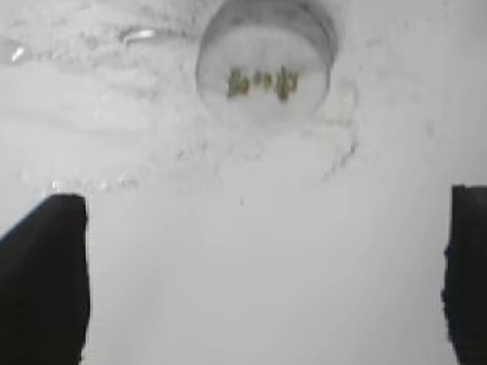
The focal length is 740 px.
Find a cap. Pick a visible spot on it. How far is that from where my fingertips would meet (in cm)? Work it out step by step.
Where the fingertips would meet: pixel (270, 249), depth ≈ 12.1 cm
Cap: pixel (265, 57), depth ≈ 15.6 cm
Forward = object depth − fingertip depth = 15.6 − 12.1 = 3.5 cm
Right of the fingertips ≈ -0.1 cm
Down from the fingertips ≈ -3.3 cm
Straight-line distance = √(forward² + right² + down²) = √(3.5² + (-0.1)² + (-3.3)²) = 4.8 cm
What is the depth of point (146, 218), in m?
0.197
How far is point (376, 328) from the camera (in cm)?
21.6
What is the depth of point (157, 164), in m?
0.186
